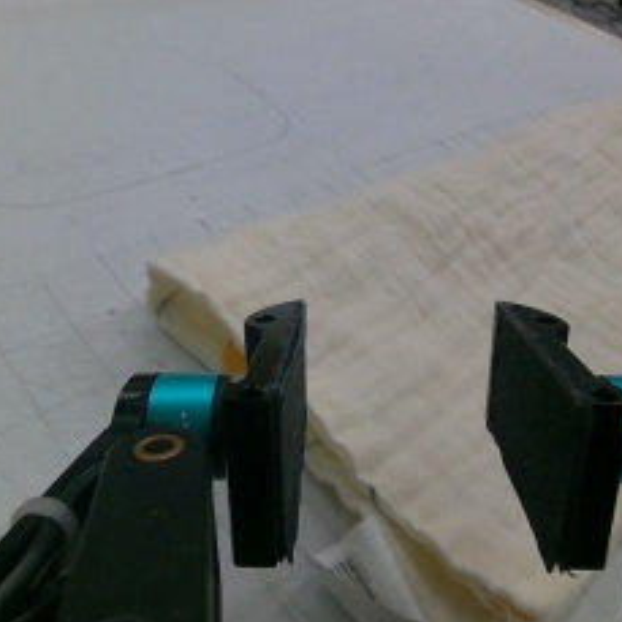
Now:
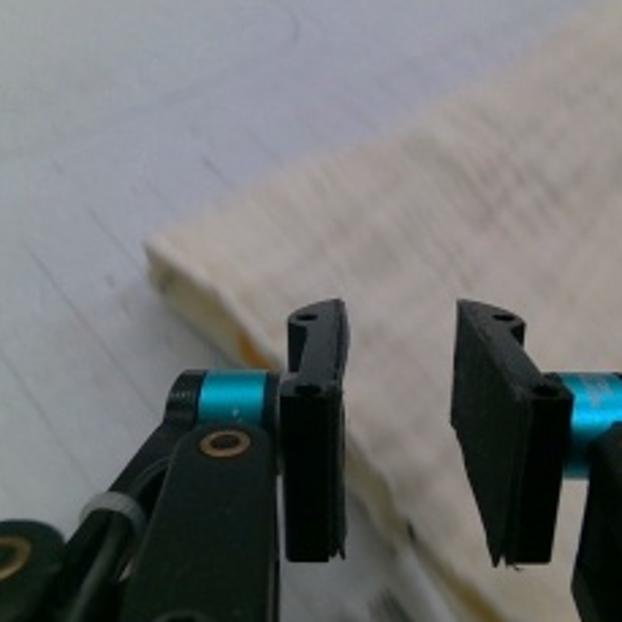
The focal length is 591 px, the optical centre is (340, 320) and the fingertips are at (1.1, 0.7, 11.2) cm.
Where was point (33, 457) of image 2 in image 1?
[31, 450]
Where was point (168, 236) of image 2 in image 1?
[168, 258]
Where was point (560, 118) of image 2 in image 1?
[507, 195]
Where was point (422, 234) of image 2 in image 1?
[385, 271]
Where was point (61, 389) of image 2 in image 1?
[60, 396]
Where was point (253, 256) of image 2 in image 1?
[240, 275]
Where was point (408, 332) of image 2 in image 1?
[371, 343]
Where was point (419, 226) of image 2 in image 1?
[383, 264]
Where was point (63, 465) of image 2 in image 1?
[57, 459]
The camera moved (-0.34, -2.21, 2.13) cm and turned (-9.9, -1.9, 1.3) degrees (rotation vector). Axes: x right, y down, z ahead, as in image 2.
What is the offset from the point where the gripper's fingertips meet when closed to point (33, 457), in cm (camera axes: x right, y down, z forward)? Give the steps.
Same point in image 1: (31, 450)
Lens distortion: small
Without the rotation = (31, 450) rotated by (9.9, 1.9, -1.3) degrees = (64, 351)
Shift in y = 351 − 457 = -106 px
Pixels from centre = 351 − 320 = 31 px
Depth = (focal length × move down − pixels from centre × move ahead) ÷ shift = (591 × (-2.21) − 31 × 2.13) ÷ (-106) = (-1306.11 − 66.03) ÷ (-106) = -1372.14 ÷ (-106) = 12.9 cm
Right of the camera = (x − centre x) × depth ÷ focal length = (33 − 340) × 12.9 ÷ 591 = -6.7 cm
Down from the camera = (y − centre y) × depth ÷ focal length = (457 − 320) × 12.9 ÷ 591 = 3.0 cm
Offset = (right, down, depth) − fingertips = (-6.7, 3.0, 12.9) − (1.1, 0.7, 11.2) = (-7.8, 2.3, 1.7) cm
Between the fingers? no
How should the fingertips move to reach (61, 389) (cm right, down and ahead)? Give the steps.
Same point in image 1: (60, 396)
Lens distortion: small
Without the rotation = (60, 396) rotated by (9.9, 1.9, -1.3) degrees = (86, 299)
Shift in y = 299 − 389 = -90 px
Pixels from centre = 299 − 320 = -21 px
Depth = (focal length × move down − pixels from centre × move ahead) ÷ shift = (591 × (-2.21) − (-21) × 2.13) ÷ (-90) = (-1306.11 − (-44.73)) ÷ (-90) = -1261.38 ÷ (-90) = 14.0 cm
Right of the camera = (x − centre x) × depth ÷ focal length = (61 − 340) × 14.0 ÷ 591 = -6.6 cm
Down from the camera = (y − centre y) × depth ÷ focal length = (389 − 320) × 14.0 ÷ 591 = 1.6 cm
Offset = (right, down, depth) − fingertips = (-6.6, 1.6, 14.0) − (1.1, 0.7, 11.2) = (-7.7, 0.9, 2.8) cm
Between the fingers? no
